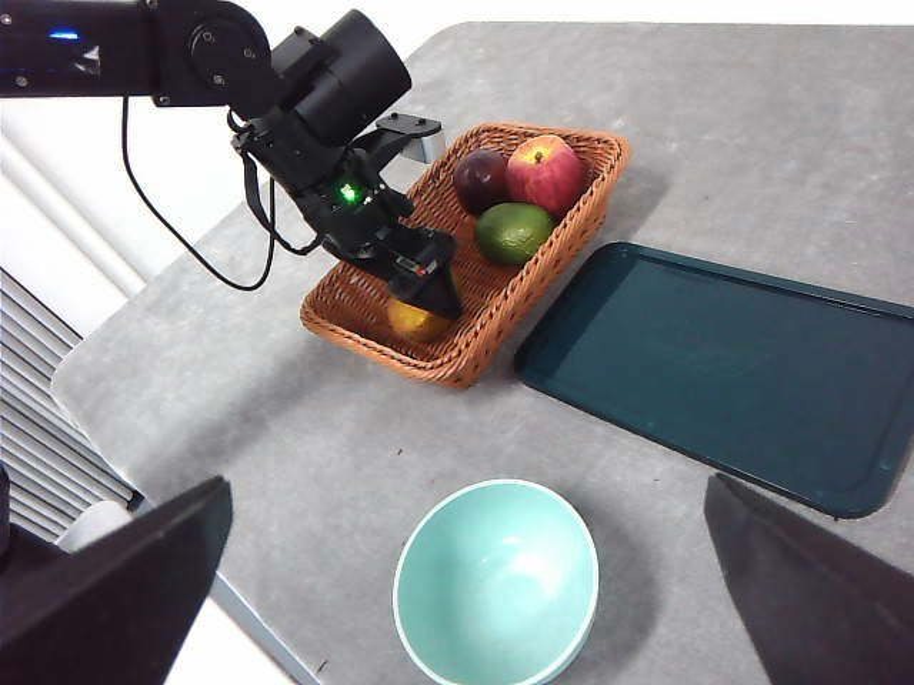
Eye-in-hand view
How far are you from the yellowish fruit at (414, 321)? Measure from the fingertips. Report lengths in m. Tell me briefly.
Estimated at 0.414 metres.

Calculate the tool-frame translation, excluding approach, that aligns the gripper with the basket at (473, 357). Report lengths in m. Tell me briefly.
Shift 0.004 metres to the right and 0.118 metres down.

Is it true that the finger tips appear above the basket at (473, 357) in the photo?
No.

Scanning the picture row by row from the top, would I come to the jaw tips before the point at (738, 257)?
No.

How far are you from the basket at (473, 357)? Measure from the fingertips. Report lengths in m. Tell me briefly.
Estimated at 0.368 metres.

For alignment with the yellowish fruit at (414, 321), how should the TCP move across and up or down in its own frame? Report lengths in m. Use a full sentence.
Move the gripper 0.045 metres to the left and 0.106 metres down.

